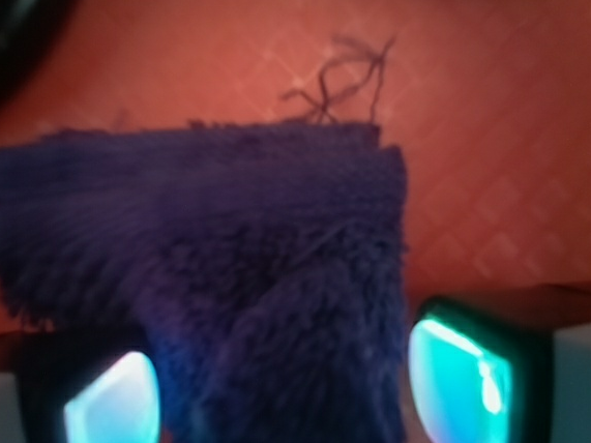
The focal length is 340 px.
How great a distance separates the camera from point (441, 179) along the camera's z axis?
0.067 meters

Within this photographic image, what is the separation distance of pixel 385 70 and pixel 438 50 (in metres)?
0.011

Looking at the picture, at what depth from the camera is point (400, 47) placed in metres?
0.064

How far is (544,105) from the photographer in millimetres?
66

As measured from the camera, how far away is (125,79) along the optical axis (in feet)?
0.205

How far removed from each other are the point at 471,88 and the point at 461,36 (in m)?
0.010

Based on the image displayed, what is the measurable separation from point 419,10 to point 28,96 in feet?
0.254

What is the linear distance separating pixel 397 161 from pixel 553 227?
3.6 centimetres

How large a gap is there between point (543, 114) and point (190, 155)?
0.230 ft

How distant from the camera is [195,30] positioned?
0.205ft

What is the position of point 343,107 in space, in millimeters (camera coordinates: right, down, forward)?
(9, -22, 65)

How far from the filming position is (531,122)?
0.218ft

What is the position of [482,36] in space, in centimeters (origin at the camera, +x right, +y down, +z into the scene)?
(3.7, -3.6, 6.5)

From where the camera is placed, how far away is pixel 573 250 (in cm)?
6.9

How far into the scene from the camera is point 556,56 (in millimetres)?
66

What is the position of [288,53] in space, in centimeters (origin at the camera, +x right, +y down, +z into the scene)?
(-0.1, -3.2, 6.3)

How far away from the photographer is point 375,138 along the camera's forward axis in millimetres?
65
